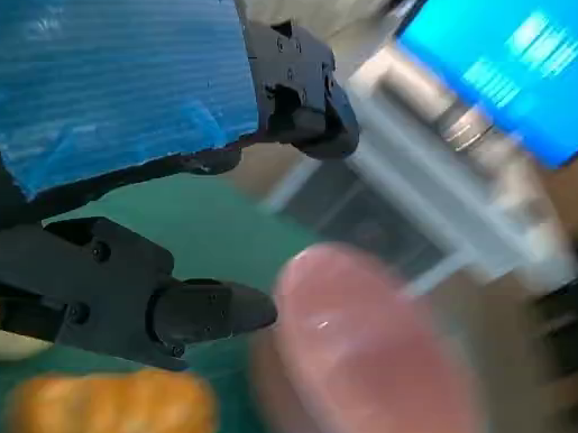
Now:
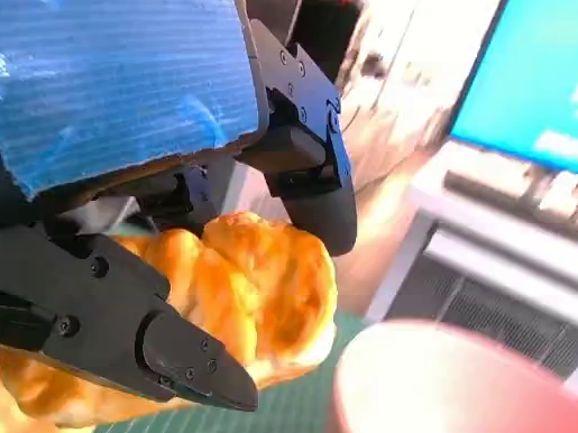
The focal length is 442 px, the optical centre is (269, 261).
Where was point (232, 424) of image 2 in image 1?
hidden
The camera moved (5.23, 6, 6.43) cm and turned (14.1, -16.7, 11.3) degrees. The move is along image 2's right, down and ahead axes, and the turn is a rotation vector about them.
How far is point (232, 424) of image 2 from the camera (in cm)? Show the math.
In image 1: hidden, so can't triangulate
Depth ~ 24.8 cm
